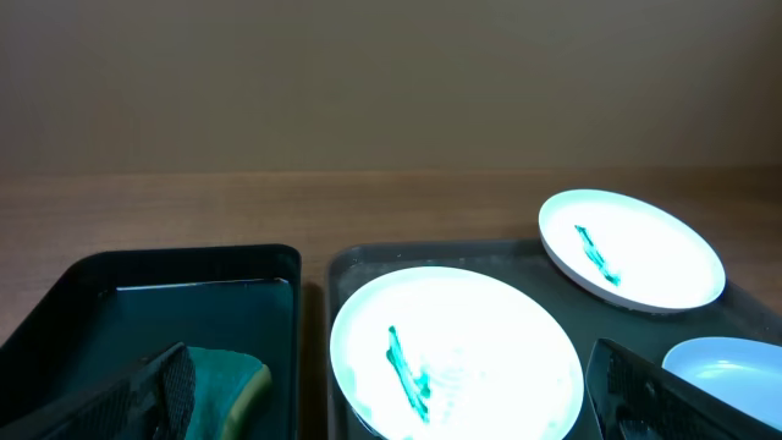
Operator: wrist cam: the plate seen at x=457, y=367 above or below the jaws' center line, how far
Robot: down: 16.1 cm
Operator: The sponge: how far above or below the gripper axis, as the wrist camera sees it?
Robot: down: 12.6 cm
Operator: Along the approach axis only, how far from the fingertips to the sponge?
Robot: 11.1 cm
Operator: Is the sponge further left than the gripper is?
Robot: yep
Operator: Is the plate seen at x=457, y=367 positioned to the left or right of the gripper in this frame?
Robot: right
Operator: Forward distance along the gripper's axis, fingertips to the plate seen at x=457, y=367?
Robot: 15.2 cm
